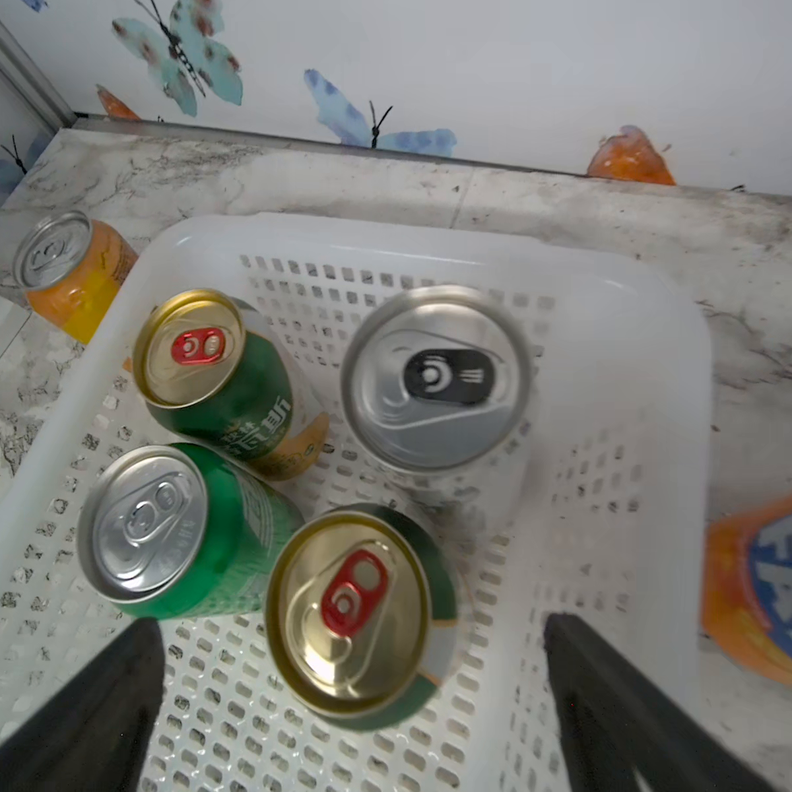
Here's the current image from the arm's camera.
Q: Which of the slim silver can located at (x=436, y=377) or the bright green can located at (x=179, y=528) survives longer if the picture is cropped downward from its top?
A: the bright green can
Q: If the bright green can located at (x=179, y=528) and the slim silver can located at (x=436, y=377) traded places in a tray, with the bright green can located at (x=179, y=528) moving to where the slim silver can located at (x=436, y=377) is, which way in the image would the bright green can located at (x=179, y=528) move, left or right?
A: right
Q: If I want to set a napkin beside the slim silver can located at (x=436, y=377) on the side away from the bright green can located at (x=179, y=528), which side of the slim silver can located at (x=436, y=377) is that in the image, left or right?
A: right
